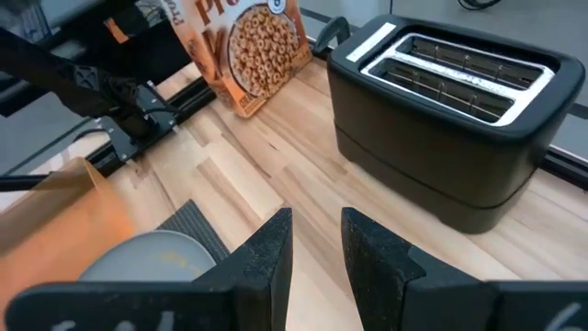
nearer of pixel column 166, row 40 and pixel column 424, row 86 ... pixel column 424, row 86
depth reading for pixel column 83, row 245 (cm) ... 47.7
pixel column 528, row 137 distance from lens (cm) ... 22.4
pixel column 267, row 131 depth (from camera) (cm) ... 52.1
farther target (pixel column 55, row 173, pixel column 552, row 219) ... pixel column 55, row 173
